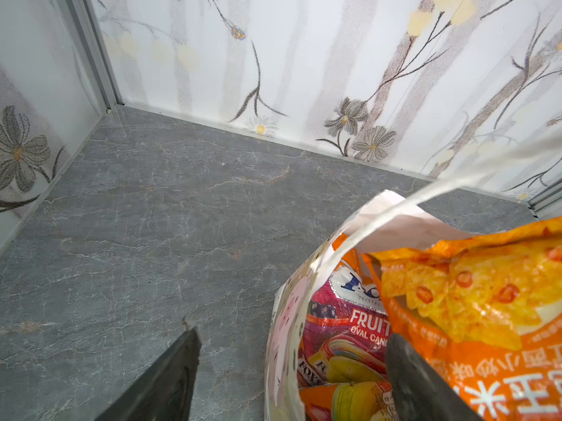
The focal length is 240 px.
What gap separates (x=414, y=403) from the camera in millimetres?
72

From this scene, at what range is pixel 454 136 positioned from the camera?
22.11 inches

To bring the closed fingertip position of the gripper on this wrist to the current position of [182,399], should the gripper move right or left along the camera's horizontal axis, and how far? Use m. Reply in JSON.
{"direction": "left", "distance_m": 0.038}

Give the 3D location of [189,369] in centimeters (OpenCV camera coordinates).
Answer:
(-3.3, 5.4, 8.7)

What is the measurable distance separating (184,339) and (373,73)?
53.1 centimetres

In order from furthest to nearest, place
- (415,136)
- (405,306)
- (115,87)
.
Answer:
(415,136), (115,87), (405,306)

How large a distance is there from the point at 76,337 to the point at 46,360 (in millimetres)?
28

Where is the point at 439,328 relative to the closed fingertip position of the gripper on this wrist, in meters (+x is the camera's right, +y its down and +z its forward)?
(0.086, 0.013, 0.035)

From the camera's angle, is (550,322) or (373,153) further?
(373,153)

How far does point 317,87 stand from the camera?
48.8 centimetres

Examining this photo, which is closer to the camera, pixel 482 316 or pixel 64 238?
pixel 482 316

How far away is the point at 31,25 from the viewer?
1.116 ft

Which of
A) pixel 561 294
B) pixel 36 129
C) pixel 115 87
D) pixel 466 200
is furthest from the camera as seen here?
pixel 466 200

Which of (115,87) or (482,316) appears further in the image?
(115,87)

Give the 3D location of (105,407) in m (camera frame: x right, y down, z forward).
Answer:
(-0.184, 0.193, 0.259)

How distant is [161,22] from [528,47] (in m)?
0.670

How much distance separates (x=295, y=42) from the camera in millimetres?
429

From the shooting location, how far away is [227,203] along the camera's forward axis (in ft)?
1.398

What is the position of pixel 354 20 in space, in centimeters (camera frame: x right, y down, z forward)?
(12.8, -30.9, 39.9)

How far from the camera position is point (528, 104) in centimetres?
49.3

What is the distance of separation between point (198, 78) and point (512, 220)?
2.809ft

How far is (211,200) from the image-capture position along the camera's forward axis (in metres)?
0.423

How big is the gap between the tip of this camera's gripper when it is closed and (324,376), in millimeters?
131

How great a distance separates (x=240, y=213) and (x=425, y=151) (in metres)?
0.505

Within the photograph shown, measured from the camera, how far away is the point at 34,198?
39.0 centimetres

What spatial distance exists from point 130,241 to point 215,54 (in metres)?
0.345

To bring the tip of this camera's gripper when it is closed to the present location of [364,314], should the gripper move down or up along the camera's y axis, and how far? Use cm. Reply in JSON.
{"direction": "down", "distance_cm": 3.3}
